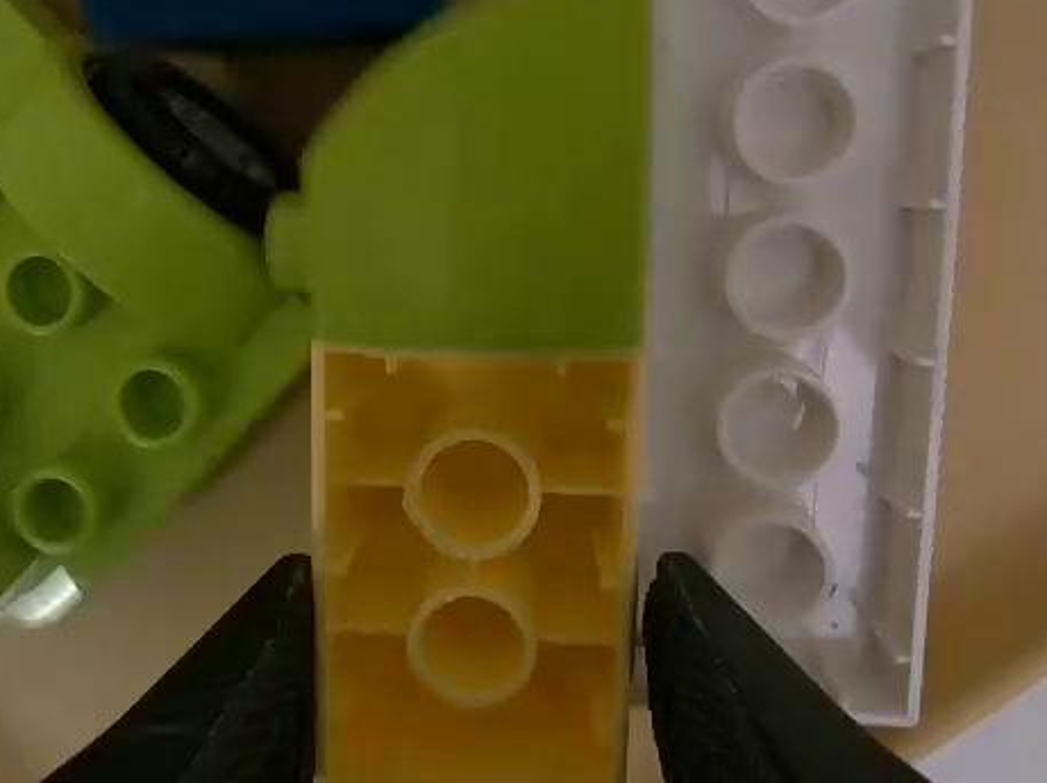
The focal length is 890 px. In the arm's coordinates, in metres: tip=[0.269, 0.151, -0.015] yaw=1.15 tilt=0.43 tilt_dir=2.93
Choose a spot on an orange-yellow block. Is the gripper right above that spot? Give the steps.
Orange-yellow block: at (478, 582)
Where the gripper would land: (480, 604)
Error right in the picture ≈ 0.002 m
Error up in the picture ≈ 0.008 m
Picture right, in the arm's axes = (cos(yaw), sin(yaw)) = (cos(1.15), sin(1.15)) = (0.408, 0.913)
Picture up, in the arm's axes = (-sin(yaw), cos(yaw)) = (-0.913, 0.408)
Move = error right × picture right + error up × picture up = 0.002 × (0.408, 0.913) + 0.008 × (-0.913, 0.408) = (-0.006, 0.005) m
Target = tip + move = (0.269, 0.151) + (-0.006, 0.005) = (0.263, 0.156) m
Distance to move = √((-0.006)² + 0.005²) = 0.008 m
Lined up (within 0.02 m)? 0.008 < 0.02, so yes
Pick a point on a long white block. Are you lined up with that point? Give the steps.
Long white block: at (786, 253)
Where the gripper would land: (480, 604)
Error right in the picture ≈ 0.033 m
Error up in the picture ≈ 0.037 m
Picture right, in the arm's axes = (cos(yaw), sin(yaw)) = (cos(1.15), sin(1.15)) = (0.408, 0.913)
Picture up, in the arm's axes = (-sin(yaw), cos(yaw)) = (-0.913, 0.408)
Move = error right × picture right + error up × picture up = 0.033 × (0.408, 0.913) + 0.037 × (-0.913, 0.408) = (-0.020, 0.045) m
Target = tip + move = (0.269, 0.151) + (-0.020, 0.045) = (0.249, 0.196) m
Distance to move = √((-0.020)² + 0.045²) = 0.049 m
Lined up (within 0.02 m)? 0.049 ≥ 0.02, so no
